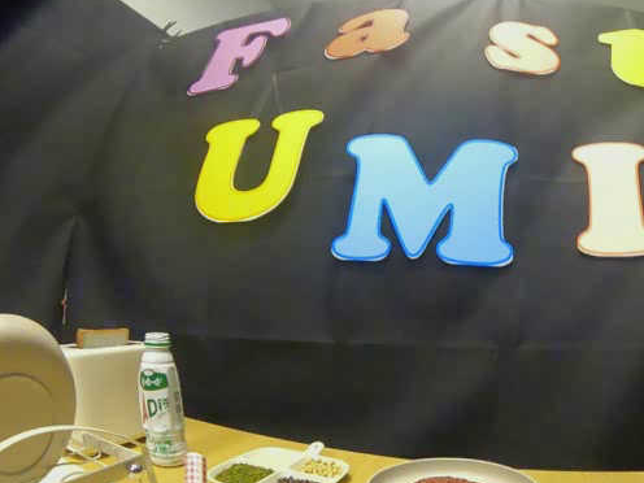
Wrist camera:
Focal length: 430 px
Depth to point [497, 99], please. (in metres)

0.830

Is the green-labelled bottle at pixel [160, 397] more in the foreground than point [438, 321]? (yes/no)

Yes.

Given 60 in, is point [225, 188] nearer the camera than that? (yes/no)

Yes.

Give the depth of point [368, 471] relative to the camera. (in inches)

19.4

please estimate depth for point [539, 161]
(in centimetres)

75.2

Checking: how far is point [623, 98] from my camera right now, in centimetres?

73.9

